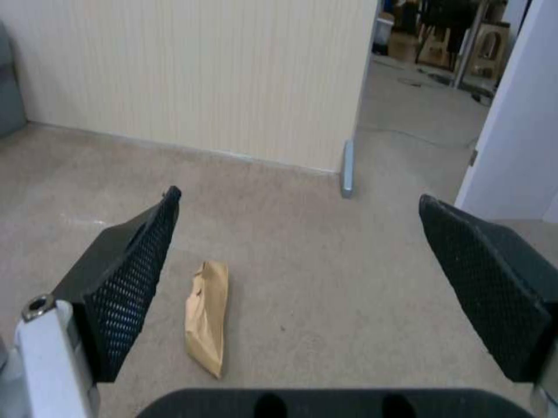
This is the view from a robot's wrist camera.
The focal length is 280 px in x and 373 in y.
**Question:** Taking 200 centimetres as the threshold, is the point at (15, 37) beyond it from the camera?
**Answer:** no

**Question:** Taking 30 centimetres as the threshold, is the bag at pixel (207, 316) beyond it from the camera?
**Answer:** yes

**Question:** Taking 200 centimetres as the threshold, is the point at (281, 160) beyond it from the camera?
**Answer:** no

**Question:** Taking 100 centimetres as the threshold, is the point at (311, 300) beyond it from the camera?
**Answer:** no

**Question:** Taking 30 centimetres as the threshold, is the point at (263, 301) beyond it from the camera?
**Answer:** yes

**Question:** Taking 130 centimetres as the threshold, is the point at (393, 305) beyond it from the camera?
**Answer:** no

